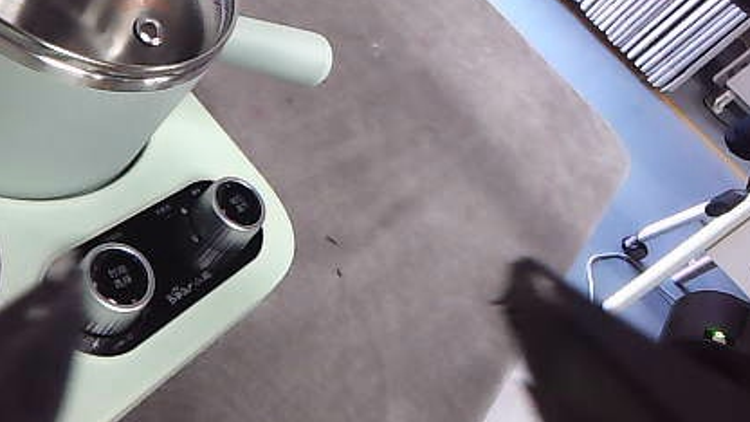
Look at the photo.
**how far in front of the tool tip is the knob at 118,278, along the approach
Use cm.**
19.3 cm

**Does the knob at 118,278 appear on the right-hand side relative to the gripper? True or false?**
false

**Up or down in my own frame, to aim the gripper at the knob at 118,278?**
down

